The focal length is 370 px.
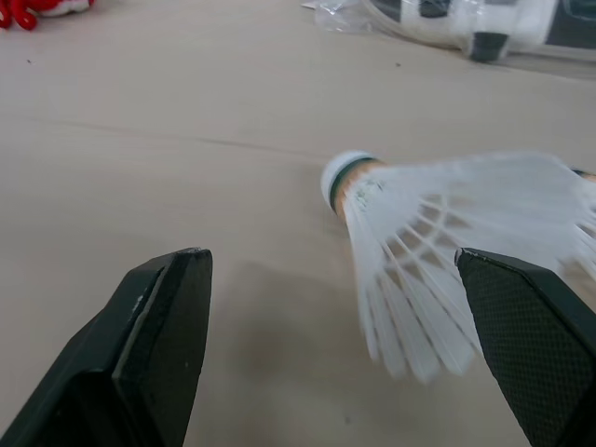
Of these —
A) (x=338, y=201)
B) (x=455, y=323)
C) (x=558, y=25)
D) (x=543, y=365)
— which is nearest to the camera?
(x=543, y=365)

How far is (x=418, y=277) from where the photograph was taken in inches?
4.54

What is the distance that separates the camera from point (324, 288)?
122mm

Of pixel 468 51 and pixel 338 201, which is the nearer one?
pixel 338 201

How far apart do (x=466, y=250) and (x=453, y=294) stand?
0.02 m

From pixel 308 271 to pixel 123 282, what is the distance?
0.07 meters

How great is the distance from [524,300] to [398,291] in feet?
0.14

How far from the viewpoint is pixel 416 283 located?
0.11 m

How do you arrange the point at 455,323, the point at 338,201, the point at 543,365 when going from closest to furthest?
the point at 543,365 → the point at 455,323 → the point at 338,201

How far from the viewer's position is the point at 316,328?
109 mm

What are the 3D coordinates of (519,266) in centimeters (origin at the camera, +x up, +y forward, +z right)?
(-0.9, 7.6, 4.6)

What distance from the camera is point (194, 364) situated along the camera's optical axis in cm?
7.9

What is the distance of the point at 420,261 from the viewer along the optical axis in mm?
119

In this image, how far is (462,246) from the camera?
5.08 inches

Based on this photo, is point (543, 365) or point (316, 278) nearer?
point (543, 365)

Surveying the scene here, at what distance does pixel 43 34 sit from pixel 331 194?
12.54 inches

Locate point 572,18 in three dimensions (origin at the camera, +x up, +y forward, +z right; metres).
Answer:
(0.146, 0.255, 0.192)

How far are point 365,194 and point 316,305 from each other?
0.04m

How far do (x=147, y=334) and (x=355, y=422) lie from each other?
55 mm

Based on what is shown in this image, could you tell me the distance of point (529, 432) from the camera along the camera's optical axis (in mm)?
71

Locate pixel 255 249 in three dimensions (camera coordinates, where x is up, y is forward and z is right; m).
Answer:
(-0.008, 0.125, -0.016)

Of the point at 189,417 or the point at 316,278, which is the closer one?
the point at 189,417

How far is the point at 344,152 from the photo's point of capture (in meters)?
0.17
